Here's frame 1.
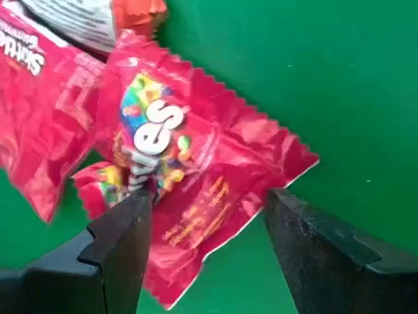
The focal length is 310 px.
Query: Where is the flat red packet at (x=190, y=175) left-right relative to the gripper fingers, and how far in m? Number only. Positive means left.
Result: 0.010
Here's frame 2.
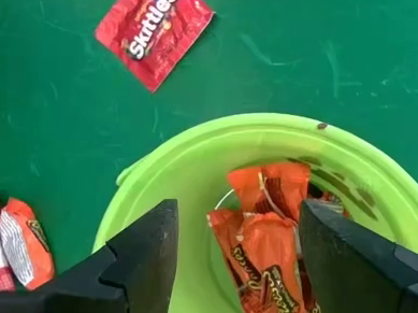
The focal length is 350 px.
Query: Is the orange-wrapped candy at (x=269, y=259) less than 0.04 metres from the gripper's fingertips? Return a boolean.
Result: False
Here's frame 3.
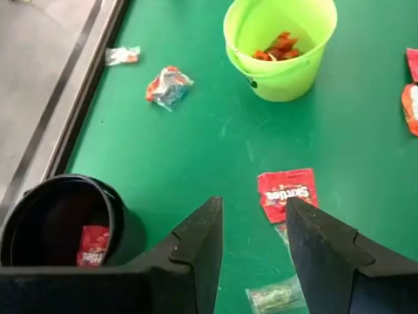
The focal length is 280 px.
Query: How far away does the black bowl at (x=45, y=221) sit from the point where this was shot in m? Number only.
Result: 0.380
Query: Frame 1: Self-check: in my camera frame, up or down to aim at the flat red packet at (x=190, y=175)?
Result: up
